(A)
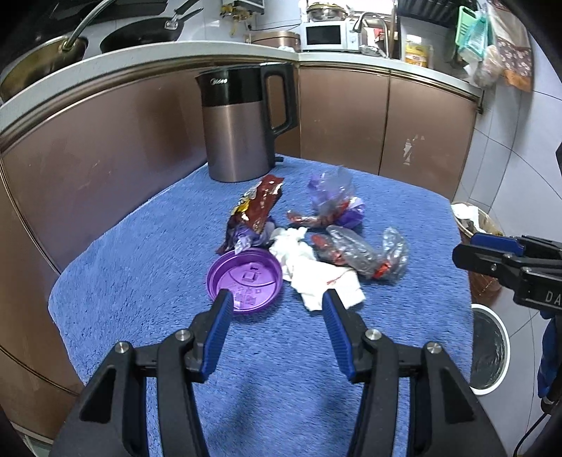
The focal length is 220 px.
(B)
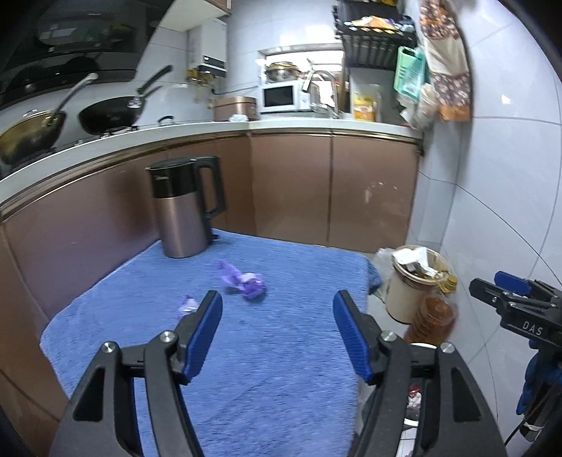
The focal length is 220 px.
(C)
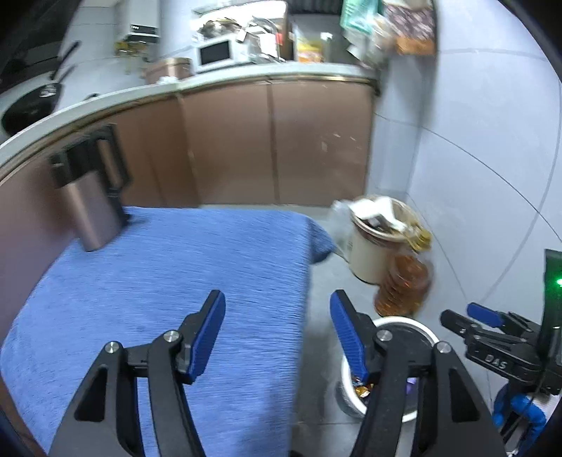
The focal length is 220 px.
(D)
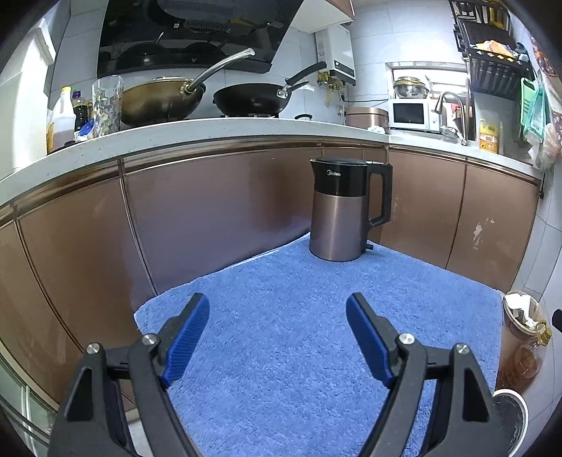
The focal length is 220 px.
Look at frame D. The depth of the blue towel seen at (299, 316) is 34.2cm.
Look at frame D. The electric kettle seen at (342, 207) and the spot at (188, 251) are 34.5cm apart.
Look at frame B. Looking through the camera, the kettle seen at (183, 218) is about 47.3cm away.
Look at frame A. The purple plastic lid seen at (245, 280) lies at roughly 22.9cm from the camera.
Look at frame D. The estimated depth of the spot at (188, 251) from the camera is 42.8cm.
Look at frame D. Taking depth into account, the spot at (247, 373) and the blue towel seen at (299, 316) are 13.2cm apart.
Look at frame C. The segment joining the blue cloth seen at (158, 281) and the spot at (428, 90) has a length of 90.2cm.
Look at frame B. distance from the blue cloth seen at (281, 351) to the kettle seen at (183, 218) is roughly 36.6cm
